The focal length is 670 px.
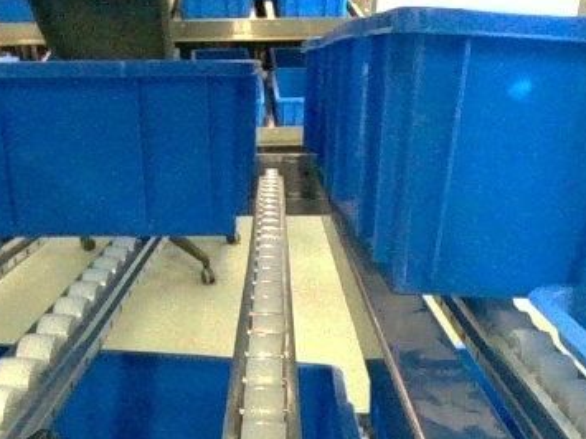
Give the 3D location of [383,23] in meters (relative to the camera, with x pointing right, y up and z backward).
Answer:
(0.055, 0.118, -0.425)

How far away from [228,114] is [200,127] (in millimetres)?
30

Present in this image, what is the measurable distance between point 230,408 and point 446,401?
0.411 feet

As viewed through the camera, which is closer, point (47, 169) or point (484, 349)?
point (484, 349)

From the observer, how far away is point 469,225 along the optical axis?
41.9cm

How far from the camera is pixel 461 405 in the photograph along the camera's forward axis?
0.291 meters

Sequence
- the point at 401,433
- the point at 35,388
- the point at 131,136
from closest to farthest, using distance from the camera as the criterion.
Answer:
the point at 401,433
the point at 35,388
the point at 131,136

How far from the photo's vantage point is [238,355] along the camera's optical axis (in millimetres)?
459

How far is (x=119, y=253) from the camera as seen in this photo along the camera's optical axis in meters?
0.645

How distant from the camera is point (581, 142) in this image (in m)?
0.407

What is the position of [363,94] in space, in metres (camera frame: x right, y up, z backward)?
(0.051, 0.089, -0.498)

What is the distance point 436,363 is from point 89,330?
0.874 feet

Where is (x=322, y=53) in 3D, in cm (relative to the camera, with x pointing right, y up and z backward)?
(3.3, 18.2, -76.9)

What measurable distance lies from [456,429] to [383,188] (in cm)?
19.9

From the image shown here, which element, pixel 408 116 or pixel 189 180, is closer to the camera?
pixel 408 116

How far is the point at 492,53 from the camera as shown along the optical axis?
0.390 m

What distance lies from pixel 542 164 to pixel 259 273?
259 millimetres

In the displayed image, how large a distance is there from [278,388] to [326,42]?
1.429 feet

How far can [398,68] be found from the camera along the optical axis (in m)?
0.415

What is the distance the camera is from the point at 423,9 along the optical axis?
381mm

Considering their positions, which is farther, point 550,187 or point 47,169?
point 47,169

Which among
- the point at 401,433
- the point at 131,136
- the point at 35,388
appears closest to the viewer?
the point at 401,433

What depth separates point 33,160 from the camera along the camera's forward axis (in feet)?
2.145
